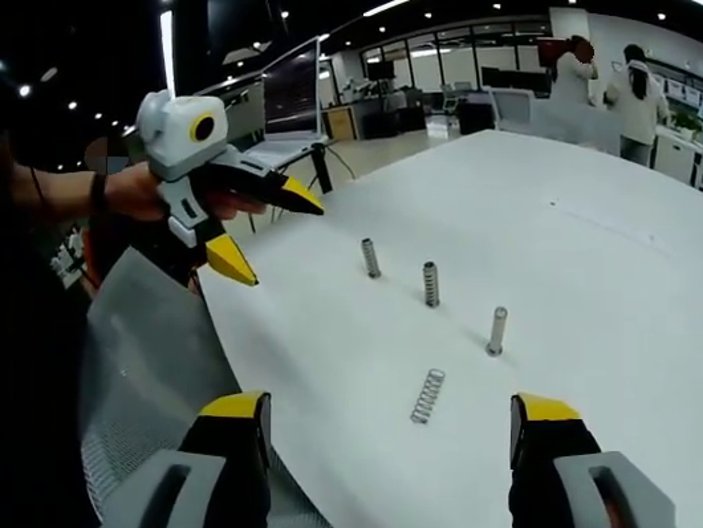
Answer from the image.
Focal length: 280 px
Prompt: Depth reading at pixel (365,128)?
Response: 471.4 centimetres

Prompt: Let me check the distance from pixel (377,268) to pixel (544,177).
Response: 50.2 centimetres

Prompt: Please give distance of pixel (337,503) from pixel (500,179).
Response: 66.1 centimetres

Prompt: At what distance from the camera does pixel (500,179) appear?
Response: 56.2 centimetres

